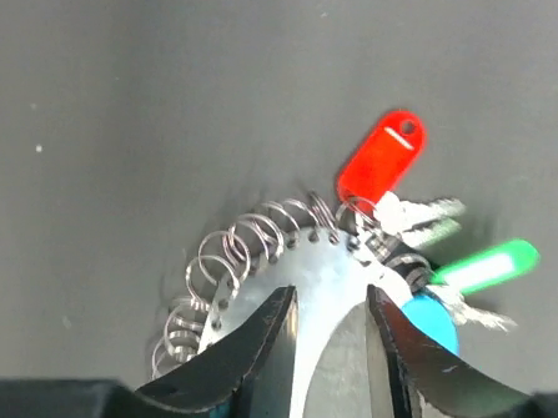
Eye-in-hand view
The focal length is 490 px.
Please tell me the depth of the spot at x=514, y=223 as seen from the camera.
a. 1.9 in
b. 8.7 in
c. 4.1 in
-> b
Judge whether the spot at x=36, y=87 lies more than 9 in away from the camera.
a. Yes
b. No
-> b
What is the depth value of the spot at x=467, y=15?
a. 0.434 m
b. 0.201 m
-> b
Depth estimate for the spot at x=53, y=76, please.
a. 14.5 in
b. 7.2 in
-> b
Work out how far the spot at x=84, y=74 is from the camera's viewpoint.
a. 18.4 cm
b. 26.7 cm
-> a
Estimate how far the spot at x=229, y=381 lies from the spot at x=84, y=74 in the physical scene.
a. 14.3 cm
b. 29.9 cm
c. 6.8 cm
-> a
